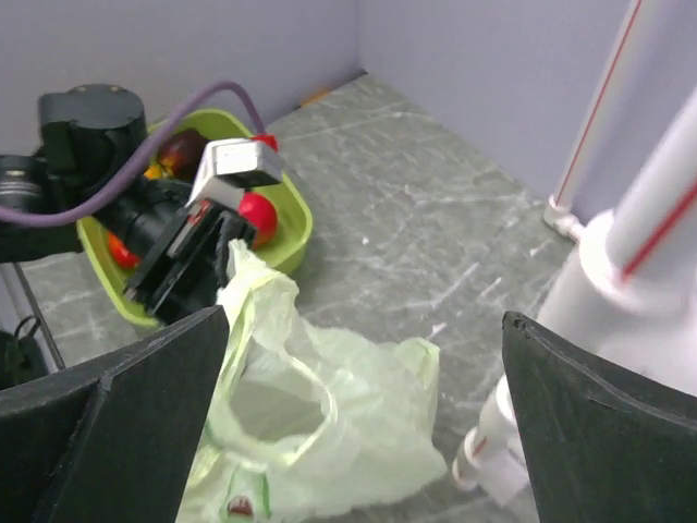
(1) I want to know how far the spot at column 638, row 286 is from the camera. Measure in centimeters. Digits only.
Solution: 12.2
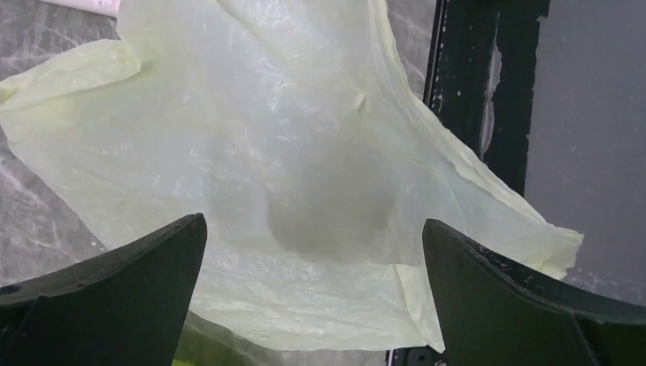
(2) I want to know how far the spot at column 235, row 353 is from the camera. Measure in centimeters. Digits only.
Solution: 39.6
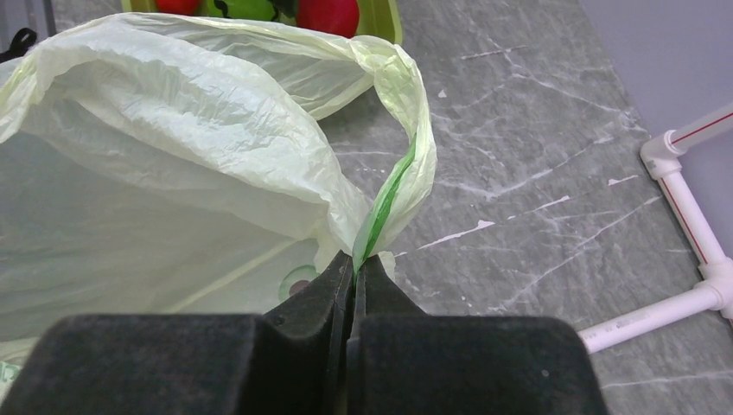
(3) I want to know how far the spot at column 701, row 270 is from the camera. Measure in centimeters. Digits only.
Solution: 46.6
